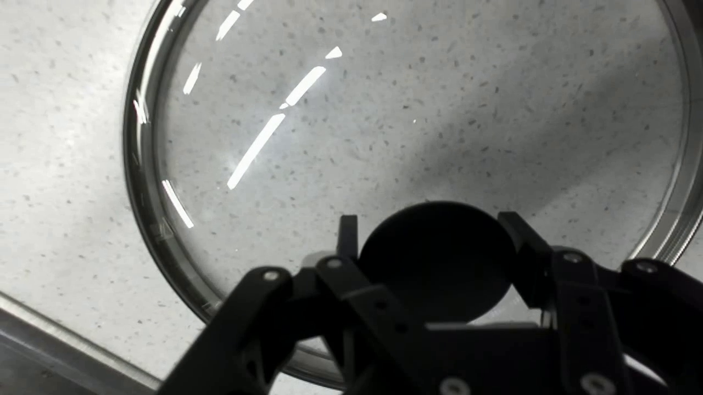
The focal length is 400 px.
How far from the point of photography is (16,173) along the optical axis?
206 mm

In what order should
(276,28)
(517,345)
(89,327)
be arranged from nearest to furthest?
1. (517,345)
2. (276,28)
3. (89,327)

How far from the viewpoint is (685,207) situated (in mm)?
205

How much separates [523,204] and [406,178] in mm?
64

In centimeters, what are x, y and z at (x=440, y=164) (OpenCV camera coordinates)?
(4.2, -1.4, 20.0)

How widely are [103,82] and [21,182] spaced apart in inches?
3.05

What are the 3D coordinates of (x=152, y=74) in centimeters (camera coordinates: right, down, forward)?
(-9.1, -5.3, 17.9)

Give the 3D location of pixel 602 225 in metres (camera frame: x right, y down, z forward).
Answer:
(0.133, 0.017, 0.215)

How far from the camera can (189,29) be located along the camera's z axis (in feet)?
0.57

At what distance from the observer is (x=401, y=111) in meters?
0.19

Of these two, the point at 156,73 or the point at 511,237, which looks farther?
the point at 156,73

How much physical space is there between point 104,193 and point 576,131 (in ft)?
0.79

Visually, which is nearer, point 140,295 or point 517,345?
point 517,345

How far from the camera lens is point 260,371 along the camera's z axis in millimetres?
100

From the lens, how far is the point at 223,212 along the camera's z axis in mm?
215

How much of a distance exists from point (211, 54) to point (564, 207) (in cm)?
19.0

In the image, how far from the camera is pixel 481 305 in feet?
0.50

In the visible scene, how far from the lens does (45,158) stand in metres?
0.20

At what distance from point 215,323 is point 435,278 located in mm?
84

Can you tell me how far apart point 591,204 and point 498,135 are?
0.07 meters

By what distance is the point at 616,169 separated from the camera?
0.20 m

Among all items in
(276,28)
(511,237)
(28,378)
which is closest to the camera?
(511,237)

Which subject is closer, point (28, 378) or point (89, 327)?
point (89, 327)
